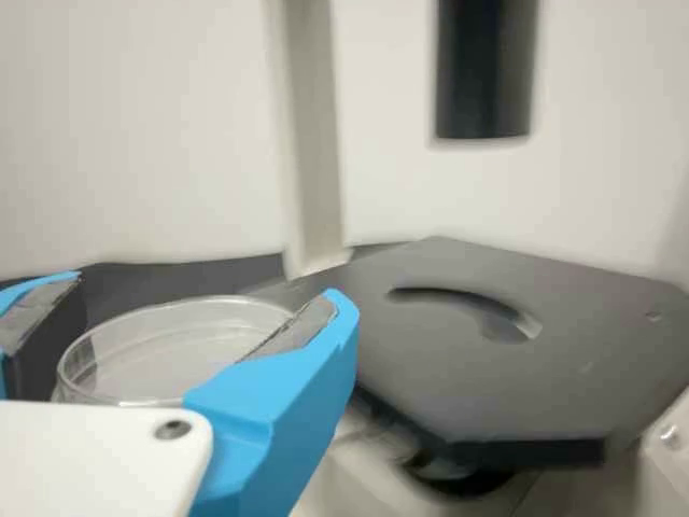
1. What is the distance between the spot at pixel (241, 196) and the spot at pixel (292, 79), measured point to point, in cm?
approximately 55.6 cm
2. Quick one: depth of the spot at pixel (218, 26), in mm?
approximately 706 mm
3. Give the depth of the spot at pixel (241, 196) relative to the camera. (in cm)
approximately 81.0 cm
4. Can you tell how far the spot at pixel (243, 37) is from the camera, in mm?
approximately 713 mm
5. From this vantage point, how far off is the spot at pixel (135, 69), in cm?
approximately 72.3 cm
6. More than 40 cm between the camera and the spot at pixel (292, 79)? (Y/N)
N
